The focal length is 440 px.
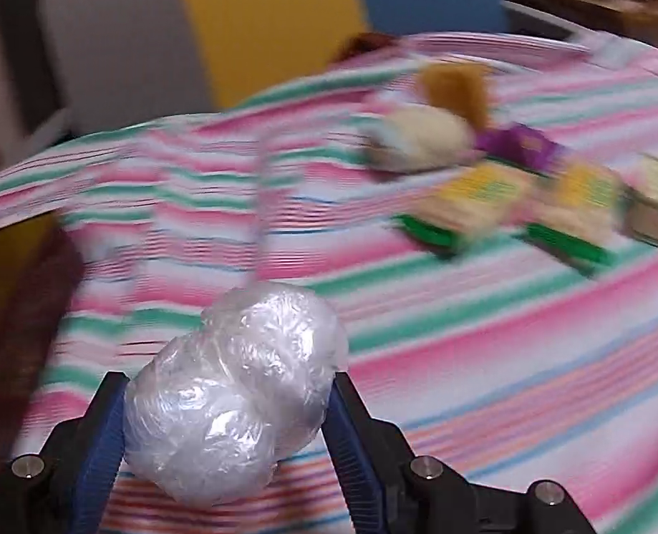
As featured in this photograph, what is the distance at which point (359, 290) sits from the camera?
0.238 metres

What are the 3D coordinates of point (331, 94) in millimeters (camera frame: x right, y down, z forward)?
(9, -182, 445)

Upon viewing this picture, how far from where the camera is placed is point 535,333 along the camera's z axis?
0.650ft

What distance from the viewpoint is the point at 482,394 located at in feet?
0.582

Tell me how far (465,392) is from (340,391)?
0.322 ft

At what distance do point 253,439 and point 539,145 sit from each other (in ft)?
0.964

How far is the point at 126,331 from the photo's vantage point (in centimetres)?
22.6

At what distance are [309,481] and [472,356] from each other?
0.092 metres

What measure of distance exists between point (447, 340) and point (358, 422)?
0.395 feet

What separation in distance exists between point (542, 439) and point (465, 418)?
0.035m

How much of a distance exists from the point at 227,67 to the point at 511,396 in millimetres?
921

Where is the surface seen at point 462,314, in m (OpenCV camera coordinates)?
(0.068, 0.023, 0.215)

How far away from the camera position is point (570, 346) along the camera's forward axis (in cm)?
18.8

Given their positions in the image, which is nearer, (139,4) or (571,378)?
(571,378)

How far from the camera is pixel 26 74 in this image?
90.1 cm

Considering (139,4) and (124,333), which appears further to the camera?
(139,4)

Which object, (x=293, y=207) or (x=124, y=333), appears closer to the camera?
(x=124, y=333)

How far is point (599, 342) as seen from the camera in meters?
0.186

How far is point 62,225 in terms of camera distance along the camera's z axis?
273mm

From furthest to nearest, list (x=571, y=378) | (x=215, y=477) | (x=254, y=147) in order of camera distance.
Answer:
(x=254, y=147) > (x=571, y=378) > (x=215, y=477)

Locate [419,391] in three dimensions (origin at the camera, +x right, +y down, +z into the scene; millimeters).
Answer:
(41, 53, 184)

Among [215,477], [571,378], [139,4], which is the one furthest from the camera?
[139,4]

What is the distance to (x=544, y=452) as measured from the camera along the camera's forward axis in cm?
15.0
